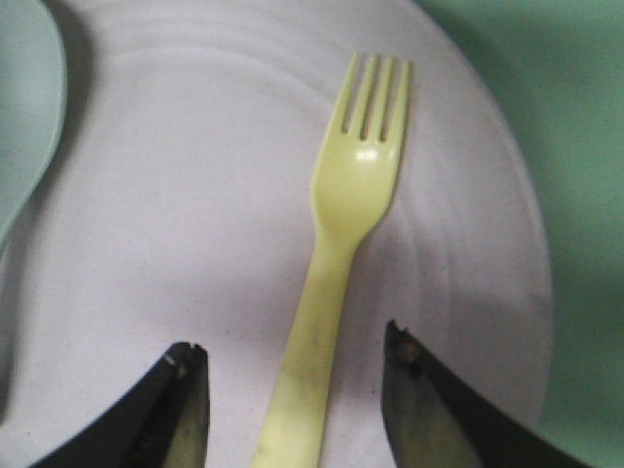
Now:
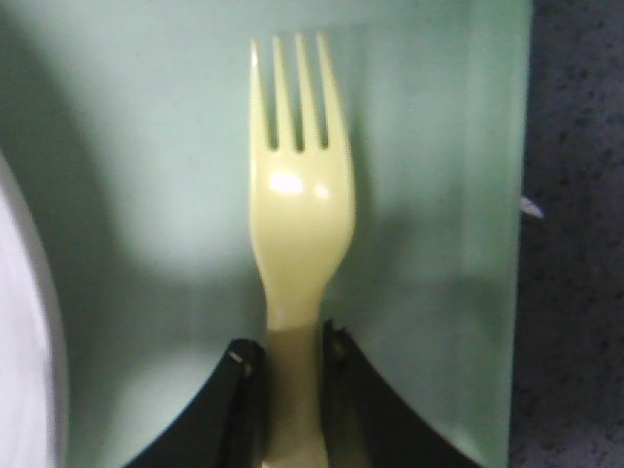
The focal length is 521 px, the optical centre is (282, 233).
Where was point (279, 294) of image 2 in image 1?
moved
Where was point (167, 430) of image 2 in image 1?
on the gripper
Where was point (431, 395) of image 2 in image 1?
out of view
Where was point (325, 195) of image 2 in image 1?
moved
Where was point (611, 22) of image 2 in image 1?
out of view
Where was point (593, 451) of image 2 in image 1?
out of view
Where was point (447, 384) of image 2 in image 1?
out of view
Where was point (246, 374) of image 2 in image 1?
on the gripper
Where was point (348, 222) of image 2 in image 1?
moved
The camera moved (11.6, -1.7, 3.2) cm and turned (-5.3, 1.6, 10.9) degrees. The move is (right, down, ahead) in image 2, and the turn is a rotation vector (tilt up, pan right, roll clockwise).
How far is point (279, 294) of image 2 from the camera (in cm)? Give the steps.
In image 1: it moved, so can't triangulate
Depth by eye ≈ 11.2 cm
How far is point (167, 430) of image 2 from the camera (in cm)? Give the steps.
In image 1: it moves with the camera, so can't triangulate
Depth by eye ≈ 7.8 cm
